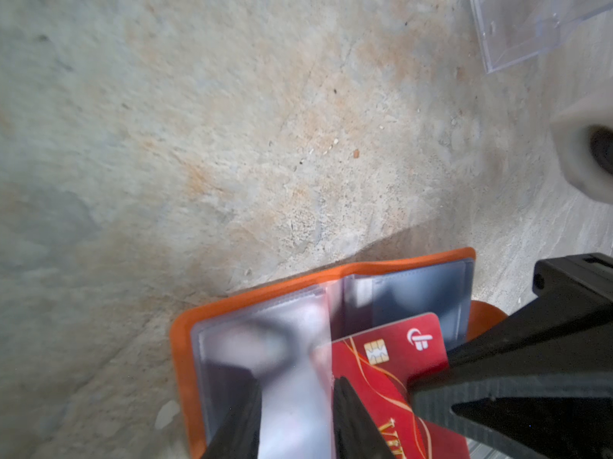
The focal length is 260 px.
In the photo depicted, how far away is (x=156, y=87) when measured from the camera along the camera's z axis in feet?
0.238

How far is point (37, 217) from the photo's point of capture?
0.061 m

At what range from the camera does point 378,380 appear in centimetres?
11.1

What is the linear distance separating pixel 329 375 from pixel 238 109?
0.347 ft

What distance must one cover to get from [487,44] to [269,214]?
0.165m

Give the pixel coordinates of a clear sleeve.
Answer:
[279,345]

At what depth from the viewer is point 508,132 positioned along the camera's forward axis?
19.5 cm

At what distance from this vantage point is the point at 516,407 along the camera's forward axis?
11.4 centimetres

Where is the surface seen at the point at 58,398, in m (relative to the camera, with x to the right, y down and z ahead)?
(-0.069, 0.044, 0.066)

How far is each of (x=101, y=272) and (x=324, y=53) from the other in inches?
4.05

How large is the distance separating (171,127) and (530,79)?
25.0 centimetres

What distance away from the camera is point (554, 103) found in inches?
9.23

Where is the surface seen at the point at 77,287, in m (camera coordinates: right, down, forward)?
(-0.062, 0.015, 0.066)

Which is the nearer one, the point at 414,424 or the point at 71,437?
the point at 71,437

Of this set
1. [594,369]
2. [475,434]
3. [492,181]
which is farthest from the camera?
[492,181]

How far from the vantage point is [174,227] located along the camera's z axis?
3.08 inches

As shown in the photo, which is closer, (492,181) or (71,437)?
(71,437)

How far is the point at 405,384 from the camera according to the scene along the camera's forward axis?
4.40 inches
